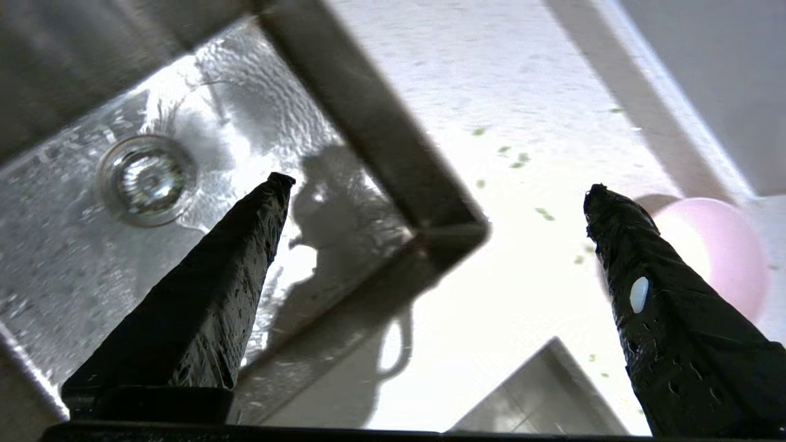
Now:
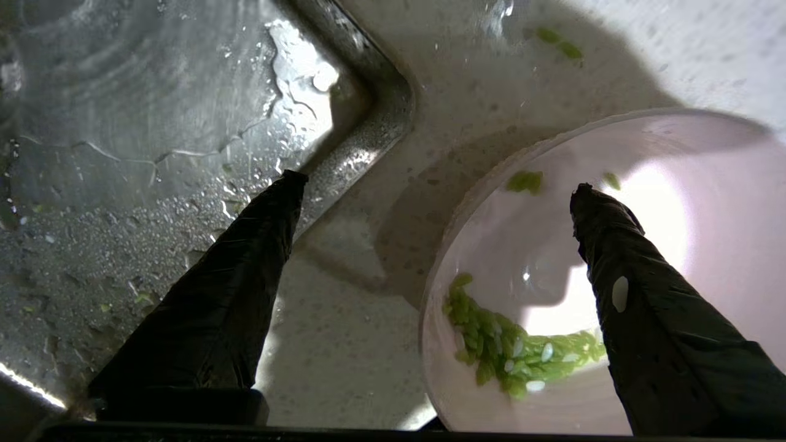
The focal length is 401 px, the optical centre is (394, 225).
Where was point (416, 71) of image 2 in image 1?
[490, 220]
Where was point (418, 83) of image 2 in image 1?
[490, 225]
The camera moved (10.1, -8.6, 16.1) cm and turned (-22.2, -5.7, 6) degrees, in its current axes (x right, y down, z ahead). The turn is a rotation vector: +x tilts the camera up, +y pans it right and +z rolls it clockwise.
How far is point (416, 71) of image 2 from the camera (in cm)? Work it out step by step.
In image 1: (490, 220)
Lens distortion: small
With the camera's turn undone = (490, 220) rotated by (22.2, 5.7, -6) degrees = (535, 39)
Shift in x = 535 - 416 = 119 px
Pixels from centre = 535 - 394 = 141 px
Depth = (focal length * move right - pixels from centre * move ahead) / shift = (401 * 10.1 - 141 * 16.1) / 119 = (4050.1 - 2270.1) / 119 = 1780 / 119 = 15.0 cm
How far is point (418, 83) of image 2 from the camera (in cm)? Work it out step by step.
In image 1: (490, 225)
Lens distortion: small
With the camera's turn undone = (490, 225) rotated by (22.2, 5.7, -6) degrees = (535, 45)
Shift in x = 535 - 418 = 117 px
Pixels from centre = 535 - 394 = 141 px
Depth = (focal length * move right - pixels from centre * move ahead) / shift = (401 * 10.1 - 141 * 16.1) / 117 = (4050.1 - 2270.1) / 117 = 1780 / 117 = 15.2 cm
